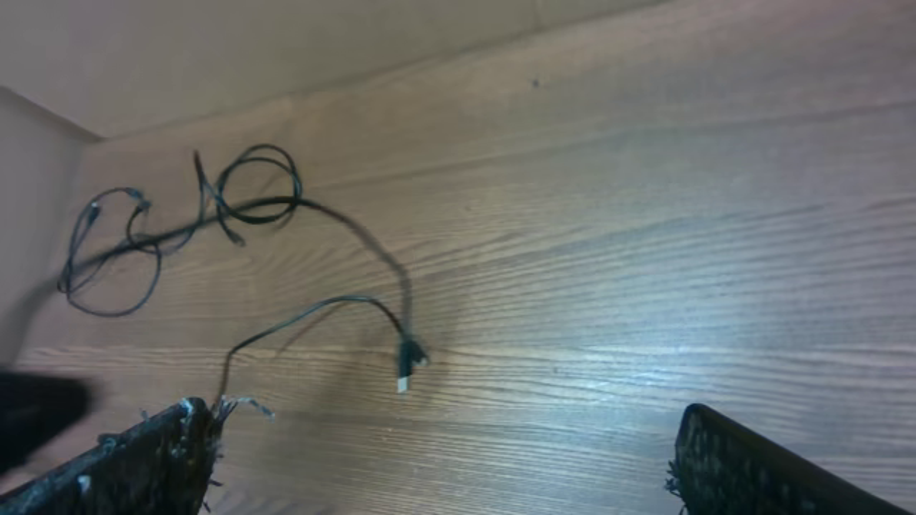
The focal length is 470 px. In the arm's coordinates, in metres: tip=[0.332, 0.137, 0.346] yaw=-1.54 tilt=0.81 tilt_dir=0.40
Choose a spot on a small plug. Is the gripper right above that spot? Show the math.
Small plug: pixel (411, 356)
Spot straight below the gripper: (597, 411)
Error right in the picture ≈ -0.186 m
Error up in the picture ≈ 0.054 m
Picture right, in the arm's axes = (cos(yaw), sin(yaw)) = (cos(-1.54), sin(-1.54)) = (0.031, -1.000)
Picture up, in the arm's axes = (-sin(yaw), cos(yaw)) = (1.000, 0.031)
Move = error right · picture right + error up · picture up = -0.186 · (0.031, -1.000) + 0.054 · (1.000, 0.031) = (0.048, 0.188) m
Goal = tip + move = (0.332, 0.137) + (0.048, 0.188) = (0.380, 0.325) m
Distance to move = √(0.048² + 0.188²) = 0.194 m
Lined up (within 0.02 m)? 0.194 ≥ 0.02, so no
